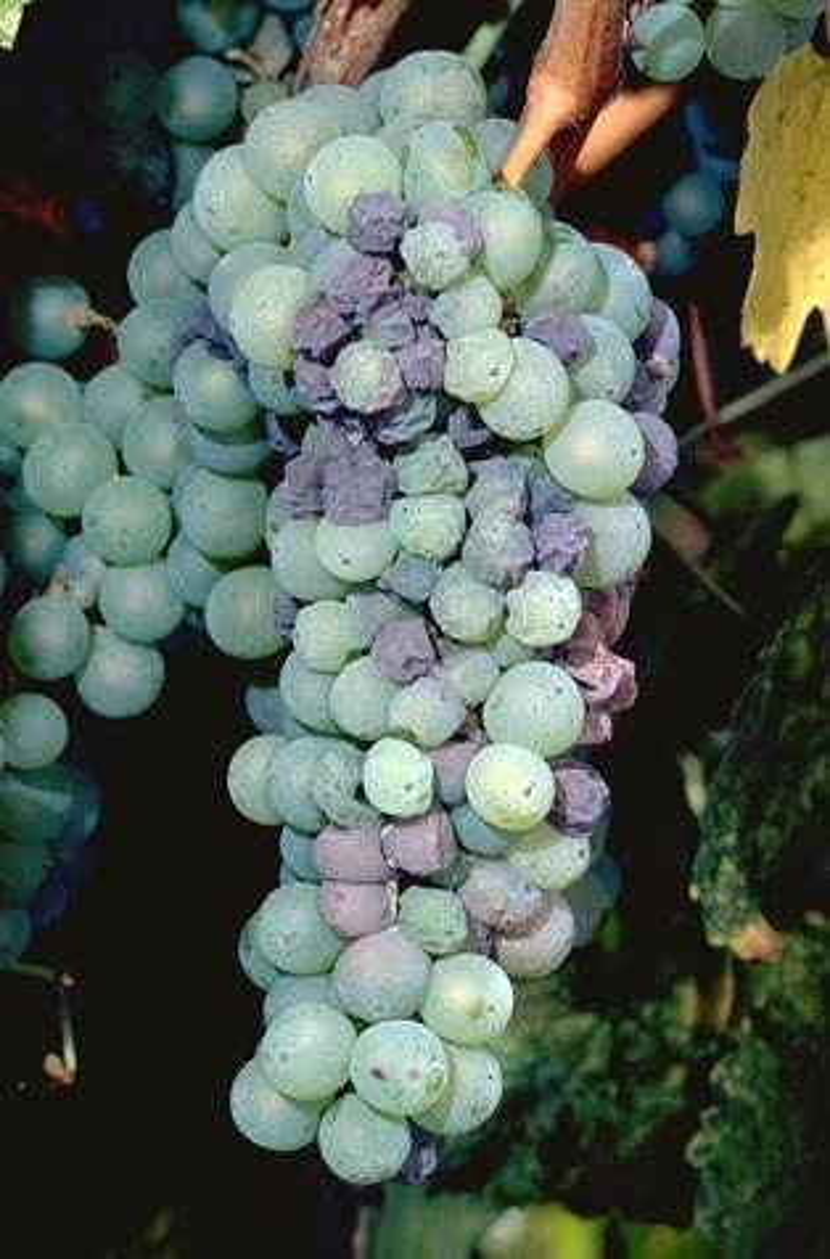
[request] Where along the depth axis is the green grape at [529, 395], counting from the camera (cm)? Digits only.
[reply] 50.1
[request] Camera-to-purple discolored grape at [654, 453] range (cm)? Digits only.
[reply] 52.6
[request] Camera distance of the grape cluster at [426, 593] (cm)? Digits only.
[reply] 50.8
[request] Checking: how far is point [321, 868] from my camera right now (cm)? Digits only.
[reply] 52.2
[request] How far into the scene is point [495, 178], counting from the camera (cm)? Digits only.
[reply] 52.4
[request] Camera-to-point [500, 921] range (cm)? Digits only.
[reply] 51.8
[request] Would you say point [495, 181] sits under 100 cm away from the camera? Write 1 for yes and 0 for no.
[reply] 1
